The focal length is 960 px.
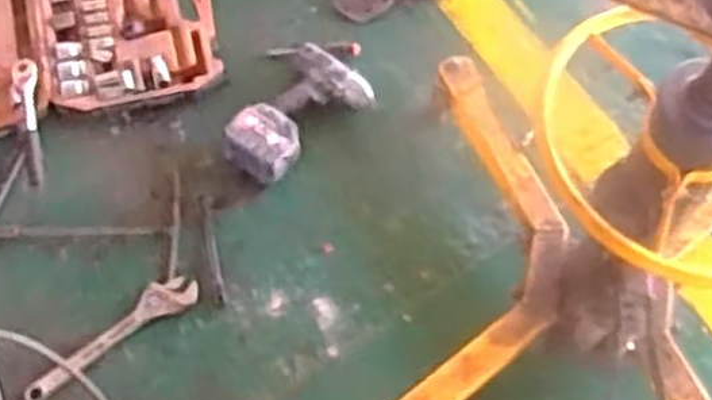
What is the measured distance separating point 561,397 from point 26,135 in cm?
93.1

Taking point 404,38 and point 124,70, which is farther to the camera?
point 404,38

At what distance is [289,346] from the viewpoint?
1478mm

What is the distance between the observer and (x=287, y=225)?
1547 millimetres

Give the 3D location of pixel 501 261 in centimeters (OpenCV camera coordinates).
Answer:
(23.1, 9.7, 152.2)

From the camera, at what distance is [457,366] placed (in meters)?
1.35

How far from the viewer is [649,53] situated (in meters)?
1.66

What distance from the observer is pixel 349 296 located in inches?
59.82

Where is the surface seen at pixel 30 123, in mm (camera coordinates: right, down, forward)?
(-526, -124, 1561)

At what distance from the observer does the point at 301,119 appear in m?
1.64

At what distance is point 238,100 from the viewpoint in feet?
5.38

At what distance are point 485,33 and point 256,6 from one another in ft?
1.40

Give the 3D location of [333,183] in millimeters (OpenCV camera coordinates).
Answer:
(-37, -28, 1551)

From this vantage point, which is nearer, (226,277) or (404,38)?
(226,277)

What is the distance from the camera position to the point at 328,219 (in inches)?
60.85

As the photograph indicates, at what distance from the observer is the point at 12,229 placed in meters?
1.52

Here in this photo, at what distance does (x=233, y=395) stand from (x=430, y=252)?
37.8 centimetres

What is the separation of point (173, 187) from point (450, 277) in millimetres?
489

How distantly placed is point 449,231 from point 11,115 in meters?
0.73

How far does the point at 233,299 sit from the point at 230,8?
564 mm
